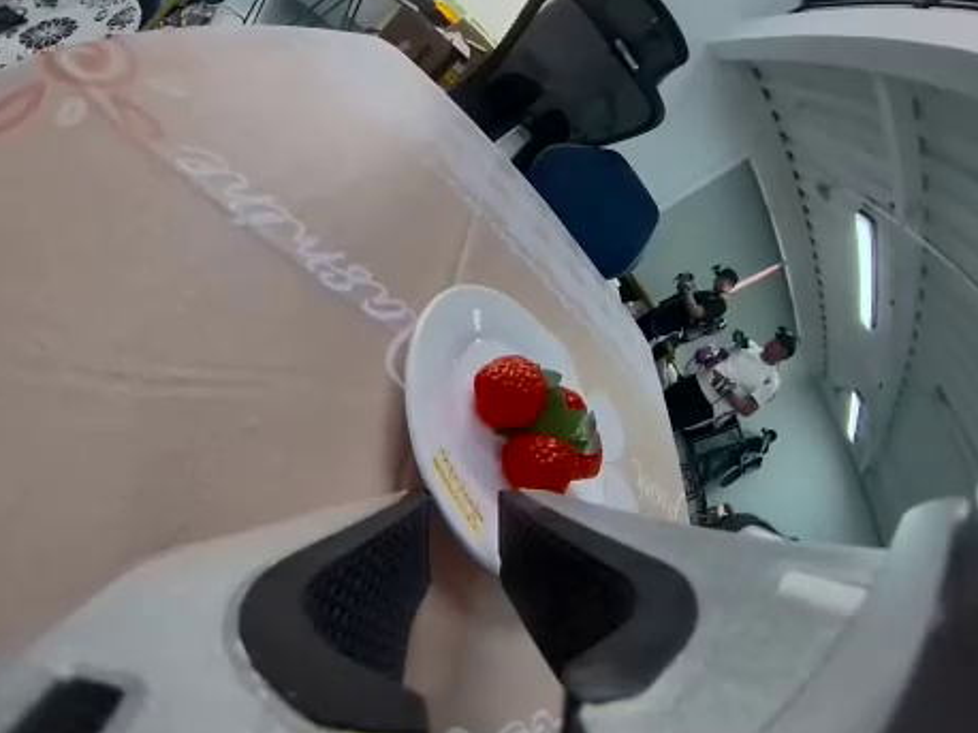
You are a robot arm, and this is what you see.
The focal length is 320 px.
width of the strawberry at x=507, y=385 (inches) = 1.1
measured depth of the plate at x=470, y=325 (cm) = 16.7
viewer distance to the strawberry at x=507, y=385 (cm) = 12.8
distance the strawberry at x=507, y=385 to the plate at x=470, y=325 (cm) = 4.8
